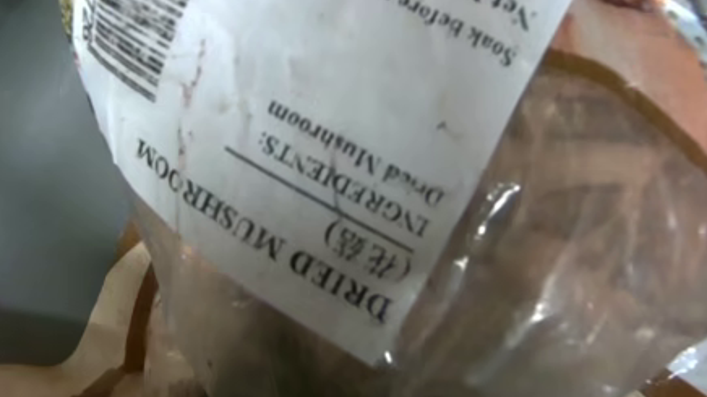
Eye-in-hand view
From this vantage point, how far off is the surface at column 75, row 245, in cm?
I'd estimate 11.5 cm.
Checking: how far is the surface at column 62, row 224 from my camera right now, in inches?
Maybe 4.5 in.
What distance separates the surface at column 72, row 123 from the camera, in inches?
Estimated at 4.4 in.
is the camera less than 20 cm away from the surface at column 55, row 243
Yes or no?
Yes.
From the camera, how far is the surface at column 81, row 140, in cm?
Looks like 11.2 cm.
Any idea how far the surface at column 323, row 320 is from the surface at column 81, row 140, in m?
Best guess: 0.079 m.
